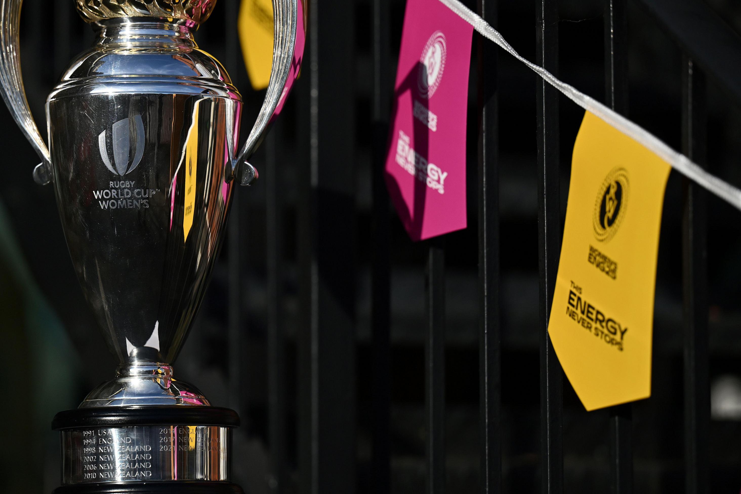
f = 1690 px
**Question:** Depth-wise, the yellow bunting flag at [607, 266] or the pink bunting flag at [429, 119]: which comes first?
**Answer:** Looks like the yellow bunting flag.

**Question:** Estimate how far the pink bunting flag at [429, 119] lies from the yellow bunting flag at [607, 266] in the physical scene. Report lengths in feet. No need to be exact.
**Answer:** approx 1 ft

